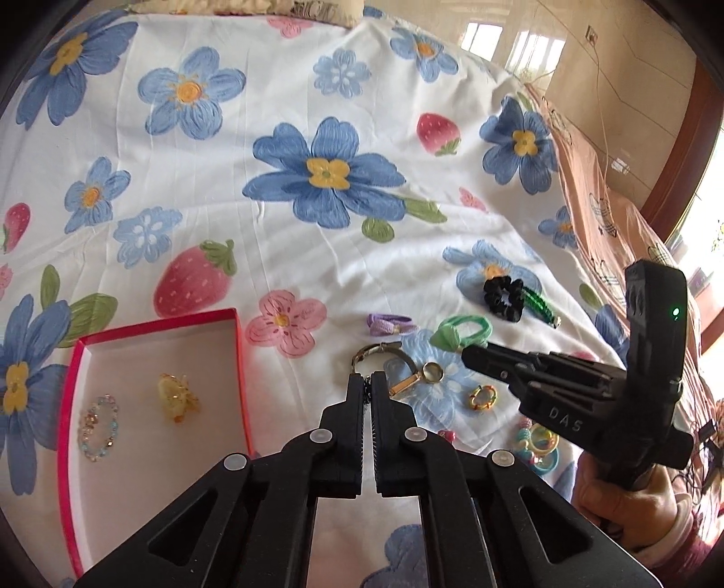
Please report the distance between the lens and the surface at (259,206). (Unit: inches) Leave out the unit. 14.4
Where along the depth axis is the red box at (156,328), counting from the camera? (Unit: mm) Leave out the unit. 221
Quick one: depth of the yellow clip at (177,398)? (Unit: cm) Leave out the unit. 17.7
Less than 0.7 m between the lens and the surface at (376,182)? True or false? True.
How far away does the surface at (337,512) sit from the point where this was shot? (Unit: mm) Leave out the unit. 165
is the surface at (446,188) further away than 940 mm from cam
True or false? False.
